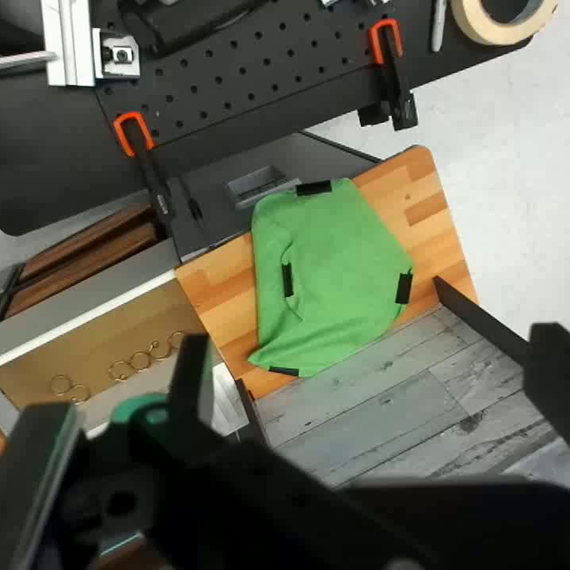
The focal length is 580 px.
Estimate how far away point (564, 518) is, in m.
0.087
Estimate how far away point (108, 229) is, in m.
1.170
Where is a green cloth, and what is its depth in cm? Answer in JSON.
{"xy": [320, 232], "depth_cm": 80.7}
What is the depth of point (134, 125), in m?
0.558
